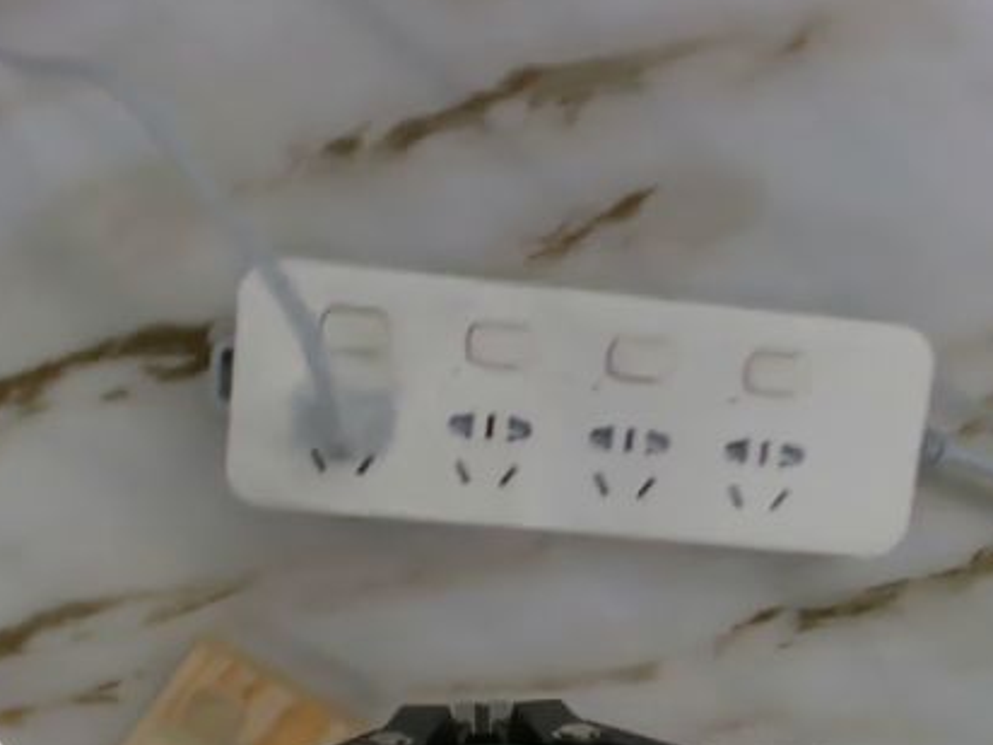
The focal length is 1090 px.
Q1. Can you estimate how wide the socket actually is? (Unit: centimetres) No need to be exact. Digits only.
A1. 7

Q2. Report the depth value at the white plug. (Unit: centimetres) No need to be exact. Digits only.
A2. 32

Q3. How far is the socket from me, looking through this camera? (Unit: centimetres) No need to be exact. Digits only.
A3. 32

